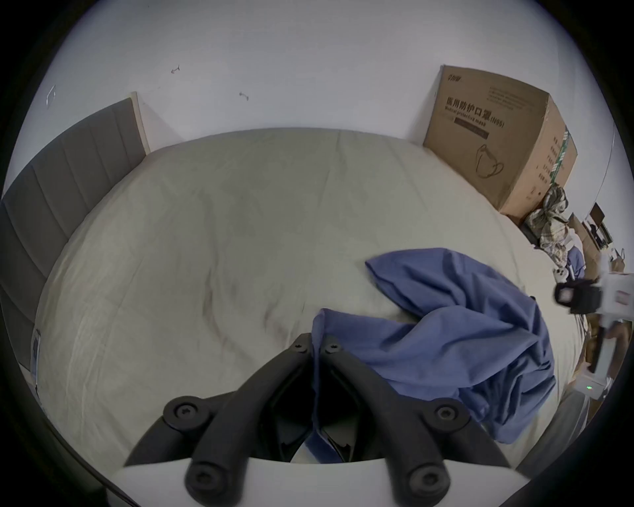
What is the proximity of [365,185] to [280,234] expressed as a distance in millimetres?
231

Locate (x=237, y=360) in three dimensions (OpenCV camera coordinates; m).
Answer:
(-0.080, 0.107, 0.157)

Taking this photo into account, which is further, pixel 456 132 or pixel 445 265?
pixel 456 132

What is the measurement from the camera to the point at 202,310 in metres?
0.186

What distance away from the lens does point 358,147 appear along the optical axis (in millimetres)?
574

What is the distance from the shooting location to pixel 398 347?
0.147 m

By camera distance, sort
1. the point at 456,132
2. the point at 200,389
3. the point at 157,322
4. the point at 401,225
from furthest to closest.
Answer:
the point at 456,132, the point at 401,225, the point at 157,322, the point at 200,389

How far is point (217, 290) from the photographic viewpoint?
0.205 m

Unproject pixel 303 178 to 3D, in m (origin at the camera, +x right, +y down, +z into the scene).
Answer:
(-0.029, -0.166, 0.385)

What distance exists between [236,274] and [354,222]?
195mm

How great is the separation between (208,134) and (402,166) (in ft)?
2.880

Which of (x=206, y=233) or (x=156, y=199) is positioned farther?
(x=156, y=199)

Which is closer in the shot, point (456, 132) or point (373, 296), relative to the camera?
point (373, 296)

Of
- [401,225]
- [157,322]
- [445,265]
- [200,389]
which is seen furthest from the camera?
[401,225]

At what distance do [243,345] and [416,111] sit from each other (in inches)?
43.93

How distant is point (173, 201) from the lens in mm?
318

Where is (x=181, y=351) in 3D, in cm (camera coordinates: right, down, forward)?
(-14.8, 10.6, 15.2)

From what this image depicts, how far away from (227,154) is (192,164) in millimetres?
113

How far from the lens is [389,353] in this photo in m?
0.144

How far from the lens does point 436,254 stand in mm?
242

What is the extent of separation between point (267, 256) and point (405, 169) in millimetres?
485

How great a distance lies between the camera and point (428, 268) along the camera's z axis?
0.736 feet

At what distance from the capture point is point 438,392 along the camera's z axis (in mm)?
122
